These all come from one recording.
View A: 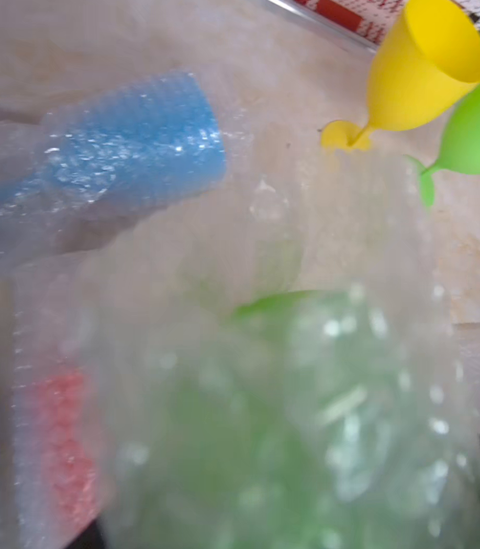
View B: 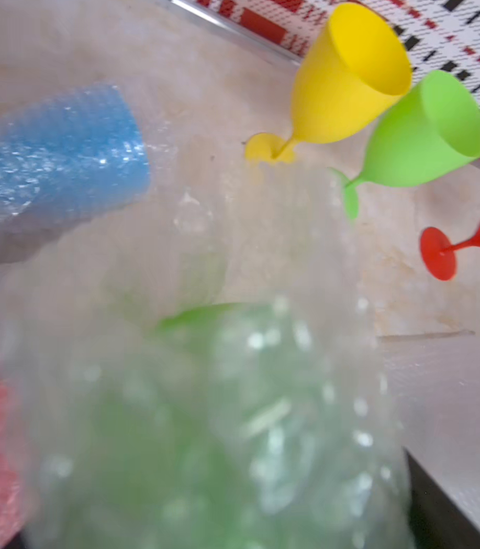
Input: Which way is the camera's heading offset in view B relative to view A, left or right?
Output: right
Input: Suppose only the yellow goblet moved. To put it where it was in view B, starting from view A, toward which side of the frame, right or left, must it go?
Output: left
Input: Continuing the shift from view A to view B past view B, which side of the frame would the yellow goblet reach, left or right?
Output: left
